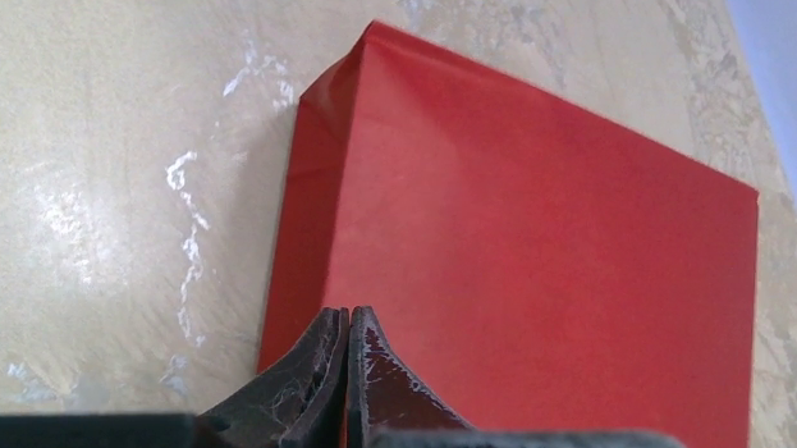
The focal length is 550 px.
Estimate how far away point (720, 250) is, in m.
0.27
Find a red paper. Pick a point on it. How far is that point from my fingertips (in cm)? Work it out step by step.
Where the fingertips would meet: pixel (350, 316), depth ≈ 14.8 cm
Red paper: pixel (540, 243), depth ≈ 22.9 cm
Ahead = object depth − fingertip depth = 22.9 − 14.8 = 8.1 cm
Right of the fingertips ≈ 7.5 cm
Down from the fingertips ≈ -1.7 cm
Total distance = √(ahead² + right² + down²) = √(8.1² + 7.5² + (-1.7)²) = 11.2 cm
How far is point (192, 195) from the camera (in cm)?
23.9
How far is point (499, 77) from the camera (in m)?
0.23
